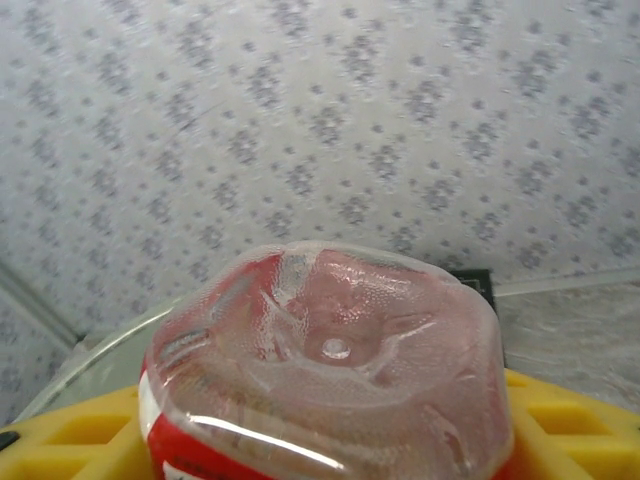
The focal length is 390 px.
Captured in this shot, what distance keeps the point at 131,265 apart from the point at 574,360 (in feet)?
2.225

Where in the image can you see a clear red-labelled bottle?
[325, 360]

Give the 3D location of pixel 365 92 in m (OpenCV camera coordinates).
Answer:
(0.051, -0.170, 0.447)

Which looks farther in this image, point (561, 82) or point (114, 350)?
point (561, 82)

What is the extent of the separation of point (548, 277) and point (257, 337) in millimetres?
606

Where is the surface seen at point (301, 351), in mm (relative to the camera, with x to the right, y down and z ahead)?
(-3, 19, 69)

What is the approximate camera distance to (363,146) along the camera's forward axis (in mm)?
489

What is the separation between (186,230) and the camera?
614mm

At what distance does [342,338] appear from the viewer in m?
0.073

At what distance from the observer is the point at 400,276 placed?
88 mm

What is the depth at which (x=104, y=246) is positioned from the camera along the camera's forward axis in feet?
2.168

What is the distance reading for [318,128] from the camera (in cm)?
48.2

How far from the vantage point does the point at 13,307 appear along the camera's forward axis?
736 mm

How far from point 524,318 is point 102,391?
49.7 cm

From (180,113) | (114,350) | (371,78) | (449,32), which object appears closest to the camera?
(114,350)

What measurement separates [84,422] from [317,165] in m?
0.464

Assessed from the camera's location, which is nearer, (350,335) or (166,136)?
(350,335)

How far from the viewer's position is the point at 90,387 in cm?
28.7
